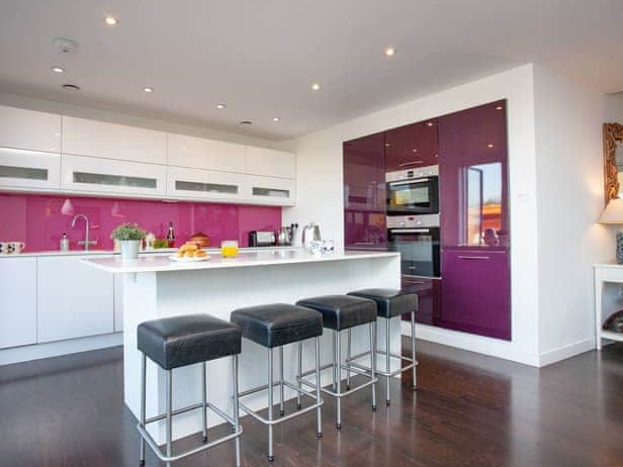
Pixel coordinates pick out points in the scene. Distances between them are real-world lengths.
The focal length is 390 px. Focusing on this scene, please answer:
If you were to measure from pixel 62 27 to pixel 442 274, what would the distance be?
349cm

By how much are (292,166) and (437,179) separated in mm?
2195

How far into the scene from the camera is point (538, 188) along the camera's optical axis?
308 centimetres

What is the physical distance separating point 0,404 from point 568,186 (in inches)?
177

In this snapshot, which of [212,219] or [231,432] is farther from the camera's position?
[212,219]

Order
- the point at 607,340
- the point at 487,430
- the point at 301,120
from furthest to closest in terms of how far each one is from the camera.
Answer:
the point at 301,120
the point at 607,340
the point at 487,430

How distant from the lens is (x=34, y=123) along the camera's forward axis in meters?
3.40

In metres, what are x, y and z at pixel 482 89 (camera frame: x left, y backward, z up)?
(-1.48, -3.39, 1.25)

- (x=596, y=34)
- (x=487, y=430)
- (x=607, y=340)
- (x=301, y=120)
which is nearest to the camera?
(x=487, y=430)

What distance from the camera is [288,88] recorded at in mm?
3531

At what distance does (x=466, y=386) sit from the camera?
2672mm

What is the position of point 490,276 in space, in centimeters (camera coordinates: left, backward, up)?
(-151, -332, -36)

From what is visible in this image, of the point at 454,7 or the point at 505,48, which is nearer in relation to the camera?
the point at 454,7

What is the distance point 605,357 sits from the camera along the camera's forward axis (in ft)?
10.9

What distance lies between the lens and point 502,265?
3257 millimetres

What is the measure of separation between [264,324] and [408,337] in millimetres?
2416

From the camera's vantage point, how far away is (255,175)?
492cm

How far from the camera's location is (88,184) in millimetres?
3708

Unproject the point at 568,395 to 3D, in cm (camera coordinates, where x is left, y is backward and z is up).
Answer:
(-164, -251, -103)

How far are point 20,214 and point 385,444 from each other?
12.5ft

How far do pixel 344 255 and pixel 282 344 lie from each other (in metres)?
0.88

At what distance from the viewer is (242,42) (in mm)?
2692

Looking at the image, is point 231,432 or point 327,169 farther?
point 327,169
